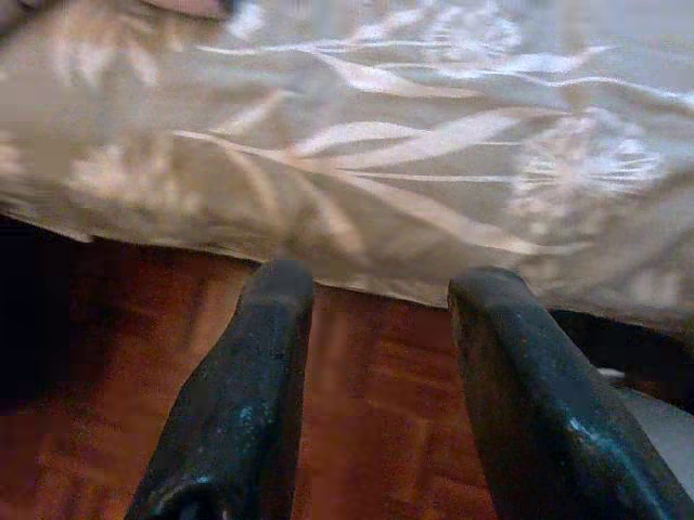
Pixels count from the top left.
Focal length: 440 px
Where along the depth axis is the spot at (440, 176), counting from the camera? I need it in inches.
11 in

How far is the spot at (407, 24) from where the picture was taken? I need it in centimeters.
29 cm

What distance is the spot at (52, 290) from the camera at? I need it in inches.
33 in

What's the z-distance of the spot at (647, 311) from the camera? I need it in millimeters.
288 mm

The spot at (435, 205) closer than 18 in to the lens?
yes

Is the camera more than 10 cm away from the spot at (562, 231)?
yes

